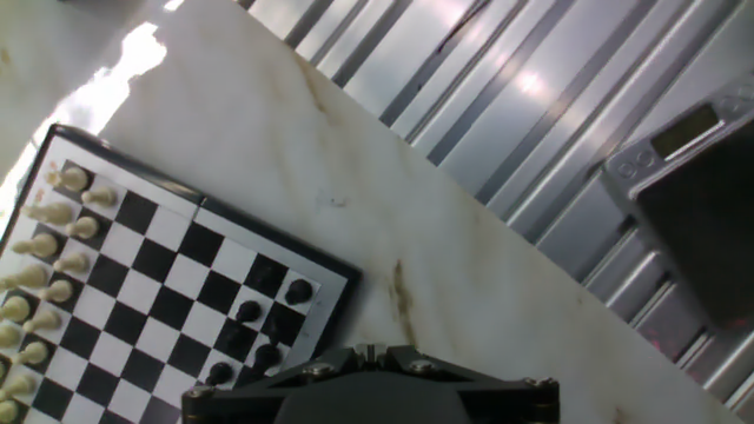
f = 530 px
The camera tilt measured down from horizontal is 87°.
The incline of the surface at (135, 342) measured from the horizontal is 1°.
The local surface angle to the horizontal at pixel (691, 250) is 4°.
